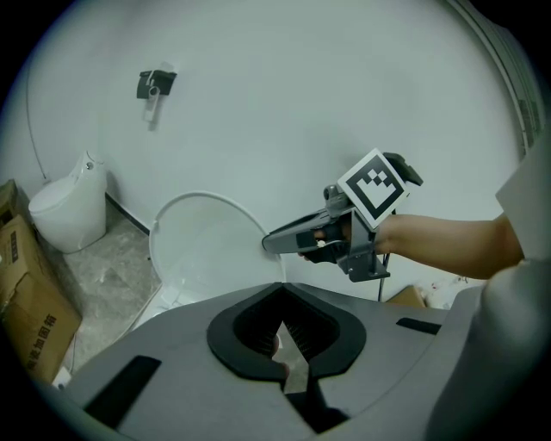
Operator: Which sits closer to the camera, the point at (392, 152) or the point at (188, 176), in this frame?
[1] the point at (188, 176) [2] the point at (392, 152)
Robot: [2] the point at (392, 152)
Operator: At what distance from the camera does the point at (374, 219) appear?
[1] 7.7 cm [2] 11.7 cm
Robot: [2] 11.7 cm
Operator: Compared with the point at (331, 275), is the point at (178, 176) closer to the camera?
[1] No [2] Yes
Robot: [2] Yes
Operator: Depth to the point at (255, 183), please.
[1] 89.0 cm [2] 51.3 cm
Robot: [2] 51.3 cm
